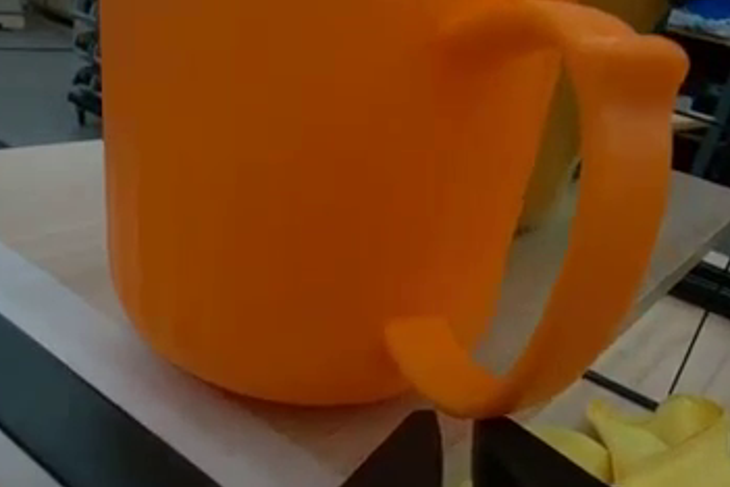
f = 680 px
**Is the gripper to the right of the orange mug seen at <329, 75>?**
yes

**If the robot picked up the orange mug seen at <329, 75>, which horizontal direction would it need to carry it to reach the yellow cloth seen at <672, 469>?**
right

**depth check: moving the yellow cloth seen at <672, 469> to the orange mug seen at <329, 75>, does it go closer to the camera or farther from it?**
closer

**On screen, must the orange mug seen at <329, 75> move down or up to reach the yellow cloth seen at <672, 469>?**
down

